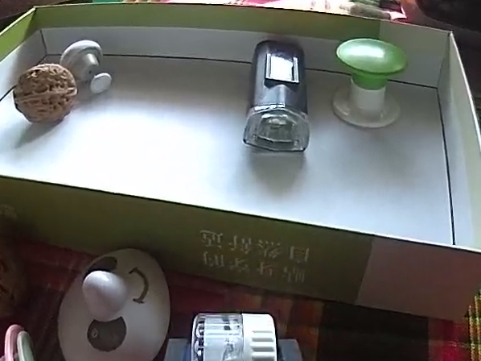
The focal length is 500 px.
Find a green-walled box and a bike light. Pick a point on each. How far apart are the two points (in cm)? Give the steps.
Green-walled box: pixel (199, 246), depth ≈ 15.4 cm
Bike light: pixel (277, 93), depth ≈ 20.4 cm
Difference across the image ≈ 7.0 cm
Depth difference = 20.4 − 15.4 = 5.0 cm
Total distance = √(difference across the image² + depth difference²) = √(7.0² + 5.0²) = 8.6 cm
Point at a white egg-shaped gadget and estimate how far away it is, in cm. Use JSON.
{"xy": [114, 315], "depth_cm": 13.8}
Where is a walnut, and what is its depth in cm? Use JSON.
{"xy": [46, 91], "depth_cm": 22.1}
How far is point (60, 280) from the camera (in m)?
0.174
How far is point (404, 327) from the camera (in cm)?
15.4
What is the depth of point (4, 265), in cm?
15.4
